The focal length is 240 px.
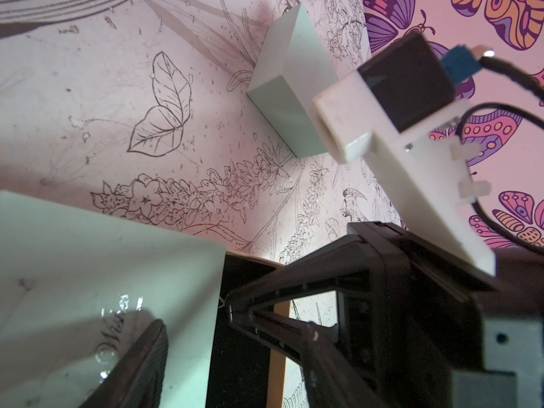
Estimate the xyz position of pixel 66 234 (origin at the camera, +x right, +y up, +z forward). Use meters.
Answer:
(-0.066, -0.009, 0.069)

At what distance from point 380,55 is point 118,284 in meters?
0.131

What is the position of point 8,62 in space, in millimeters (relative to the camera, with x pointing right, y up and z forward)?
(-107, 54, 81)

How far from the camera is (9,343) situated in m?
0.056

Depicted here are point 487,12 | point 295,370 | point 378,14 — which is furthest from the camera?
point 378,14

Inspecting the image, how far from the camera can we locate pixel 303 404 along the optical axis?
24.0 centimetres

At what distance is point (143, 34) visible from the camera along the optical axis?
130mm

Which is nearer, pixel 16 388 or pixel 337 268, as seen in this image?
pixel 16 388

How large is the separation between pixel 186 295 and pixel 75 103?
0.099m

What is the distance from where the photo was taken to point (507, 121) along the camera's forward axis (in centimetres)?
53.6

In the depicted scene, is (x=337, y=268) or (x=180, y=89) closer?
(x=337, y=268)

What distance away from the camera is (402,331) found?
4.19 inches

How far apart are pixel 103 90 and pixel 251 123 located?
117 millimetres

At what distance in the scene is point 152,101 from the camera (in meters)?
0.132

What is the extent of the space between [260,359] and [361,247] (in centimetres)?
9.8

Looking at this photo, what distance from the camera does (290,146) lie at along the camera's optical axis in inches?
9.88

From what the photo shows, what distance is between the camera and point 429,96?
103mm

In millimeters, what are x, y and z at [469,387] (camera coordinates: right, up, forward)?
(55, -48, 79)

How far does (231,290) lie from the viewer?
140mm

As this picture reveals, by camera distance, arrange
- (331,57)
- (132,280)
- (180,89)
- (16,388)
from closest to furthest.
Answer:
(16,388), (132,280), (180,89), (331,57)

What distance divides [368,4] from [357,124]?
0.634m

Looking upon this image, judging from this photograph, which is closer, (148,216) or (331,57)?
(148,216)

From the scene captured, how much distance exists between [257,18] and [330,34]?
0.649ft
